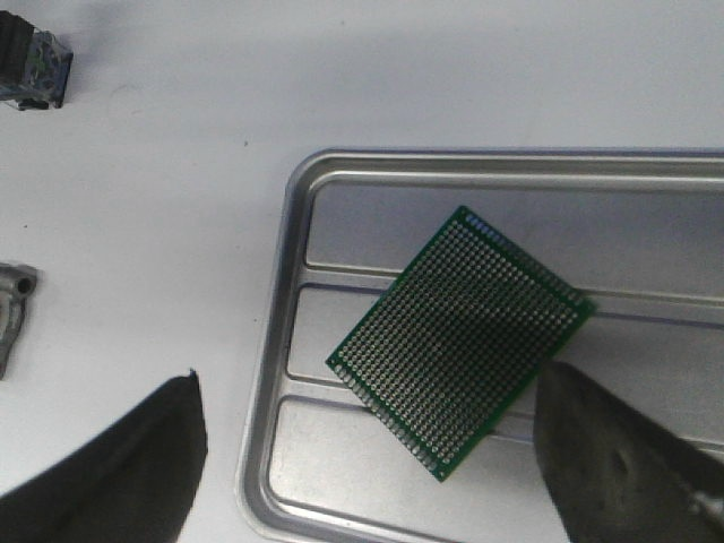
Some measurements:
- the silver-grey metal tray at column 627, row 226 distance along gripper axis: 9.0 cm
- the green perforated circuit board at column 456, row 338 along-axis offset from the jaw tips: 8.2 cm
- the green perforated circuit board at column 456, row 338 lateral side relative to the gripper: right
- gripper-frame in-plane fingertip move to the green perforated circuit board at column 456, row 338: right: 3.2 cm, then down: 2.8 cm
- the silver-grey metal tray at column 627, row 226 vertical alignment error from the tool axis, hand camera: up: 1.2 cm
